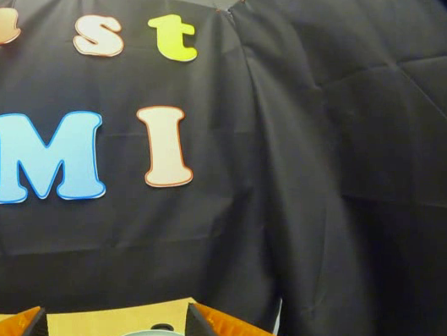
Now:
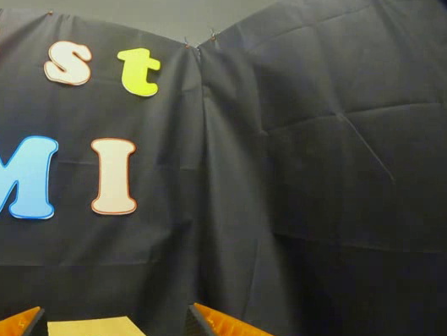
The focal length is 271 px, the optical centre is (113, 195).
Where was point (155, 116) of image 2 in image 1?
[199, 80]
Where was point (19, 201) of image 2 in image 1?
[67, 181]
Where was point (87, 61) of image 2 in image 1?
[117, 32]
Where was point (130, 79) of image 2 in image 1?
[166, 46]
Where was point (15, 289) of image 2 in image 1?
[71, 276]
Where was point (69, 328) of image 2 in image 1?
[128, 316]
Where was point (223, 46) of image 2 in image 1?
[255, 6]
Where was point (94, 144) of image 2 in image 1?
[139, 114]
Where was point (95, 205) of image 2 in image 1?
[149, 177]
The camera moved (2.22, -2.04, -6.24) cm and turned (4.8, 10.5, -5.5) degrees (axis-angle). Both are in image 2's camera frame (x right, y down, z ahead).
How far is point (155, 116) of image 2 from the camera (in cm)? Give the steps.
Same point in image 1: (199, 80)
Lens distortion: too large to triangulate
Estimated depth ≈ 99.3 cm
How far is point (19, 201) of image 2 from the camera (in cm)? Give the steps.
Same point in image 1: (67, 181)
Lens distortion: small
Corrected for the turn = (67, 181) rotated by (-4.8, -10.5, 5.5) degrees = (14, 197)
Shift in x = 14 − 19 = -5 px, too small to triangulate
Estimated depth ≈ 80.1 cm
